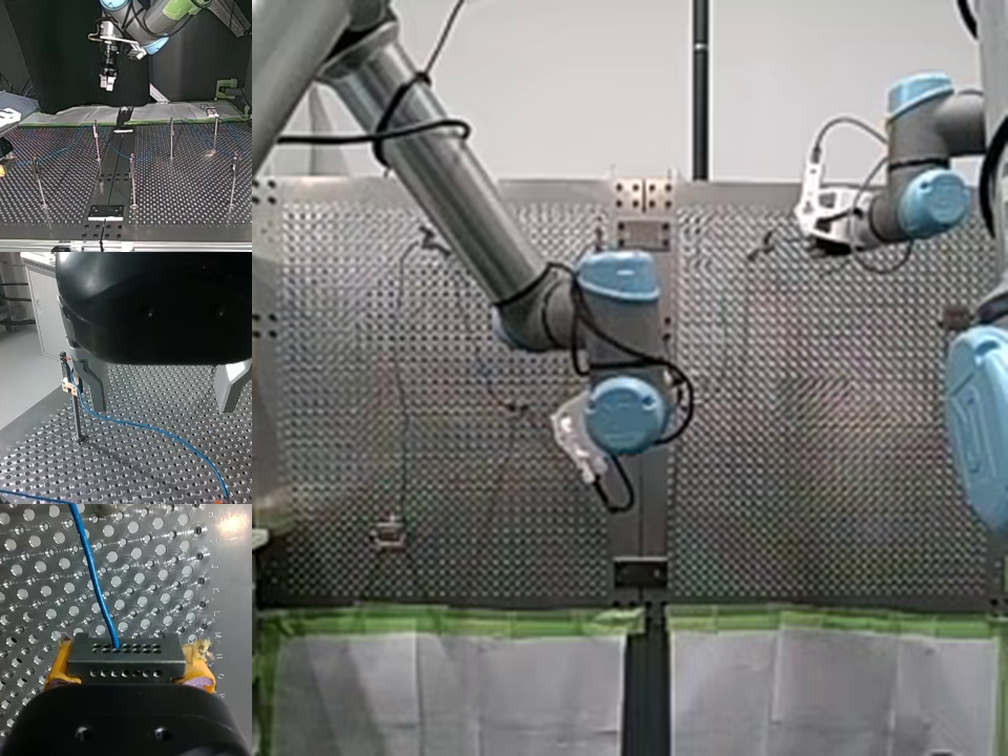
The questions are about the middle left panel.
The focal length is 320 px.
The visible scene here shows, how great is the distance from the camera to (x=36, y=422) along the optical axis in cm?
59.5

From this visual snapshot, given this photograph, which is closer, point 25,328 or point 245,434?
point 245,434

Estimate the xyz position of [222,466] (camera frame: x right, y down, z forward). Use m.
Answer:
(0.155, 0.143, 0.507)

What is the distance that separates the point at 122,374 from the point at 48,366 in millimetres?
1417

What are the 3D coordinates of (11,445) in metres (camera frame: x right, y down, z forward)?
(-0.194, 0.115, 0.547)

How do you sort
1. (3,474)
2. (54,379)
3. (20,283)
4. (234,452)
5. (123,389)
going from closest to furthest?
(3,474) → (234,452) → (123,389) → (54,379) → (20,283)

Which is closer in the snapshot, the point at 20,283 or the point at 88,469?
the point at 88,469

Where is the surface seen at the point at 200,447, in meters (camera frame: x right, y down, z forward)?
(0.127, 0.120, 0.541)

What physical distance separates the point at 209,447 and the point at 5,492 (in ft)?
1.08

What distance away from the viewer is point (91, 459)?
0.52m

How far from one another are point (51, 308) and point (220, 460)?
158.2 centimetres

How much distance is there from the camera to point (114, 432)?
1.884 feet

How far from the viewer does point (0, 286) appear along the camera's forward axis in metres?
2.23

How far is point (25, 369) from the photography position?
6.654 ft

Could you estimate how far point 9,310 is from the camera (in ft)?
7.67

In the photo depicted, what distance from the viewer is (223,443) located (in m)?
0.55

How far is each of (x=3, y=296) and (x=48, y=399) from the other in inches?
73.16

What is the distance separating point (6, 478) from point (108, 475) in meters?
0.15

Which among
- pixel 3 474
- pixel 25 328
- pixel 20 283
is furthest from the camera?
pixel 25 328

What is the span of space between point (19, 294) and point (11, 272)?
0.511 ft

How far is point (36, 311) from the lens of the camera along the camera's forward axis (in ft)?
6.47

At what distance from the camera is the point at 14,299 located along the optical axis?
90.34 inches

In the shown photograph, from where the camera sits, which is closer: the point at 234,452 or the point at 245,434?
the point at 234,452
